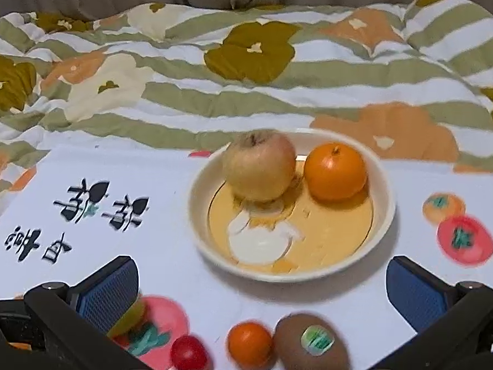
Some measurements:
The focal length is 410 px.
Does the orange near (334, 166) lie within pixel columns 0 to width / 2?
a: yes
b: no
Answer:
b: no
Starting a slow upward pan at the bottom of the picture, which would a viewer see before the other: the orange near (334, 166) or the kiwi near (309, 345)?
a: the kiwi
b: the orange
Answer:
a: the kiwi
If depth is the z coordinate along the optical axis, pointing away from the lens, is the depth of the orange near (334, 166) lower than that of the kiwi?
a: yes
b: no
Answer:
b: no
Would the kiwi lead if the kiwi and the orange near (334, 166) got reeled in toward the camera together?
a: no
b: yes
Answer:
b: yes
